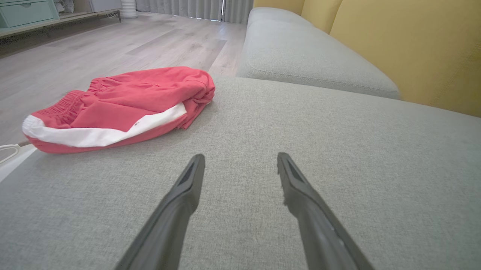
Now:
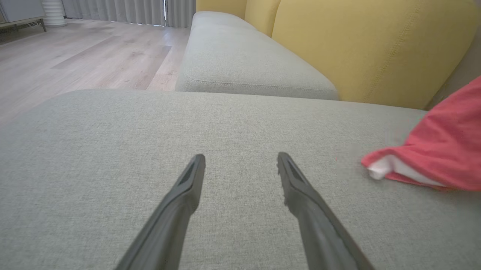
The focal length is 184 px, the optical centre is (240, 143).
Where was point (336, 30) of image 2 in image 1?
[406, 29]
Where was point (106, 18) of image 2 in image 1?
[170, 12]
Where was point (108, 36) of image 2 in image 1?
[171, 28]
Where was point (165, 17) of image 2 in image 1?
[222, 12]
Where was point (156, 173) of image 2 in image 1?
[241, 134]
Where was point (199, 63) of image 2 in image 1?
[261, 55]
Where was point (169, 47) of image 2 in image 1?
[224, 41]
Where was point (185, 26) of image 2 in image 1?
[240, 22]
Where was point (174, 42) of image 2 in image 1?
[229, 36]
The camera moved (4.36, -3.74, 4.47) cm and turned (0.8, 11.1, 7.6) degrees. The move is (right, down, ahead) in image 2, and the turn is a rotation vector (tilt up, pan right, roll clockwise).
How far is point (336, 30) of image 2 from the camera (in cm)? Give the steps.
Match in image 1: (406, 29)
Lens distortion: too large to triangulate
Estimated depth: about 71.6 cm
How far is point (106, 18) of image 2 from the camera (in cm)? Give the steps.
Match in image 1: (170, 12)
Lens distortion: too large to triangulate
Estimated depth: about 285.0 cm
